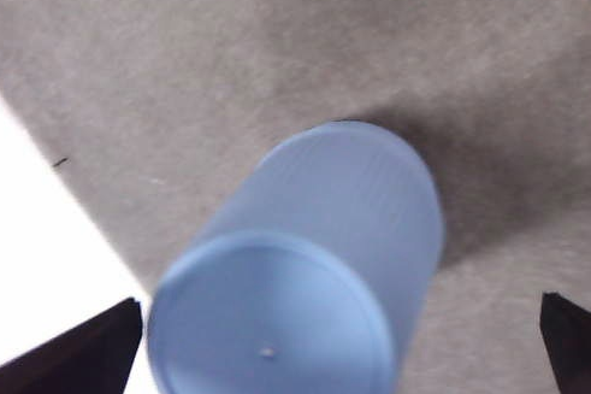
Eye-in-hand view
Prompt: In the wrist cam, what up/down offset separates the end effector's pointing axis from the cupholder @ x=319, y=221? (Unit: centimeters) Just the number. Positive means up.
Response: 1.8

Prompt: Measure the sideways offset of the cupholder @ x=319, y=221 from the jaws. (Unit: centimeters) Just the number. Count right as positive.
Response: -0.6

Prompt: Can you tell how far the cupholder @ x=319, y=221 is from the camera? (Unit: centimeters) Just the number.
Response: 12.7

